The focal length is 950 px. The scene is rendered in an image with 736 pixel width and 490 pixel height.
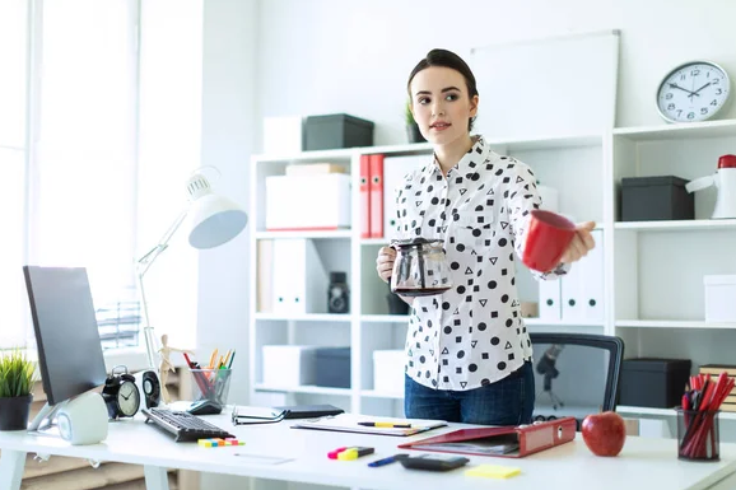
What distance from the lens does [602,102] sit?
3.70 m

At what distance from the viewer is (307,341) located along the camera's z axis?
4445 mm

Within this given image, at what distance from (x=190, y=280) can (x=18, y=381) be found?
2018 mm

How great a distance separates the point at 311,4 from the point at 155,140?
0.98 m

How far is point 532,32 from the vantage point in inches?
155

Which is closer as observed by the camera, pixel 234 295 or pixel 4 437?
pixel 4 437

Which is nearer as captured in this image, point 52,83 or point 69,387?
point 69,387

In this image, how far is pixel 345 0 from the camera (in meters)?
4.44

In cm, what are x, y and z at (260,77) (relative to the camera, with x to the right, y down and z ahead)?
(-53, -82, 467)

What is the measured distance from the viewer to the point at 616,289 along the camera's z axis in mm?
3441

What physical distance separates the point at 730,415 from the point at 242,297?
2.26 metres

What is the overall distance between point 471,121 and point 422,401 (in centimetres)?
73

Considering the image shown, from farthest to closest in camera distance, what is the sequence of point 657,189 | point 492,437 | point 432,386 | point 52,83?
point 52,83
point 657,189
point 432,386
point 492,437

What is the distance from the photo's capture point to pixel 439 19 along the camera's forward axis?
4.16 m

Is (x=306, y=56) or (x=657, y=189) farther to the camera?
(x=306, y=56)

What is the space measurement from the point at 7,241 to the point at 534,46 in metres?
2.32

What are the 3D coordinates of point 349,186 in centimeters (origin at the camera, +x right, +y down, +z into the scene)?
(-8, -25, 408)

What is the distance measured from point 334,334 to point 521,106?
1.35m

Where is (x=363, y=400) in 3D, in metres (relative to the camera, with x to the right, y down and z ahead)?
(-0.02, 0.67, 4.09)

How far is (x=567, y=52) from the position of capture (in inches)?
150

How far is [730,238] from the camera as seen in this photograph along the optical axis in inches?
140

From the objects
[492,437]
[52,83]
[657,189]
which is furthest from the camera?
[52,83]

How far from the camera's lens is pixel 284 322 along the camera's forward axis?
445 centimetres
